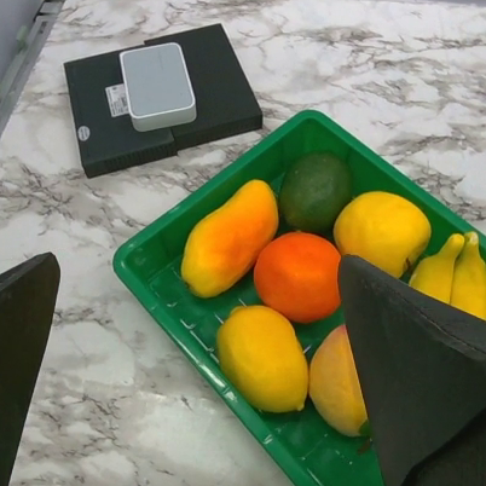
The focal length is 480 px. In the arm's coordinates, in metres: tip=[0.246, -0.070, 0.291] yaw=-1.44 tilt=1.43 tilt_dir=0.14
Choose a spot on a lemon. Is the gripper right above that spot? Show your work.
Lemon: pixel (261, 359)
Where the gripper would land: (217, 395)
Error right in the picture: about 0.031 m
Error up in the picture: about 0.024 m
Picture right, in the arm's axes = (cos(yaw), sin(yaw)) = (cos(-1.44), sin(-1.44)) = (0.130, -0.991)
Picture up, in the arm's axes = (-sin(yaw), cos(yaw)) = (0.991, 0.130)
Move = error right * picture right + error up * picture up = 0.031 * (0.130, -0.991) + 0.024 * (0.991, 0.130) = (0.028, -0.028) m
Goal = tip + move = (0.246, -0.070) + (0.028, -0.028) = (0.274, -0.098) m
Distance to move = sqrt(0.028^2 + (-0.028)^2) = 0.040 m
Lined up (within 0.02 m)? 0.040 >= 0.02, so no
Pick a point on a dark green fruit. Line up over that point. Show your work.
Dark green fruit: pixel (316, 192)
Where the gripper would land: (217, 395)
Error right in the picture: about 0.086 m
Error up in the picture: about 0.167 m
Picture right, in the arm's axes = (cos(yaw), sin(yaw)) = (cos(-1.44), sin(-1.44)) = (0.130, -0.991)
Picture up, in the arm's axes = (-sin(yaw), cos(yaw)) = (0.991, 0.130)
Move = error right * picture right + error up * picture up = 0.086 * (0.130, -0.991) + 0.167 * (0.991, 0.130) = (0.177, -0.064) m
Goal = tip + move = (0.246, -0.070) + (0.177, -0.064) = (0.423, -0.134) m
Distance to move = sqrt(0.177^2 + (-0.064)^2) = 0.188 m
Lined up before moving (within 0.02 m)? 0.188 >= 0.02, so no
